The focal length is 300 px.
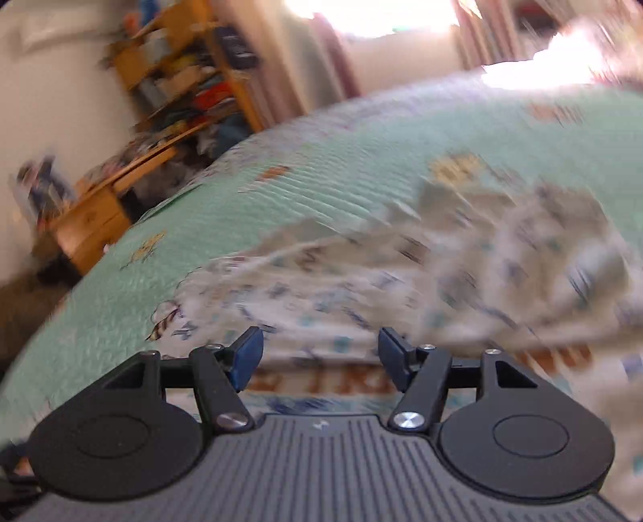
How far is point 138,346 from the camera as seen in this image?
11.76 inches

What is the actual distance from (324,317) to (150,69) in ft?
8.242

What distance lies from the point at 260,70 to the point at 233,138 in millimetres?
568

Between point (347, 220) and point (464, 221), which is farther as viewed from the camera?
point (347, 220)

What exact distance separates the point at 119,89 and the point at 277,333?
2782 mm

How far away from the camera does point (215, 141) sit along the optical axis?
204.1 centimetres

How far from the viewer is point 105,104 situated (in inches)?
66.44

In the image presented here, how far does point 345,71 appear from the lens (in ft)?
6.015

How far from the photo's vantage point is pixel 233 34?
5.546 ft

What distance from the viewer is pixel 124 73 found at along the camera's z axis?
1.719m

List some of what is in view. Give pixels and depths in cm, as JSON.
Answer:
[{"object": "shirt", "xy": [402, 281], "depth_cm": 22.5}]

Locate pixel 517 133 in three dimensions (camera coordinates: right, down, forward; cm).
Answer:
(31.6, -20.9, 38.0)

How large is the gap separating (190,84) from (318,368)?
7.662 ft

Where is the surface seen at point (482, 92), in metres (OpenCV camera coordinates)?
(0.485, -0.516, 0.710)

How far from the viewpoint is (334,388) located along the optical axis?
17.0cm

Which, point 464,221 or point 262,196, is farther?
point 262,196

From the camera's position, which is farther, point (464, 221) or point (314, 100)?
point (314, 100)

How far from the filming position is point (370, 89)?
1.948 meters
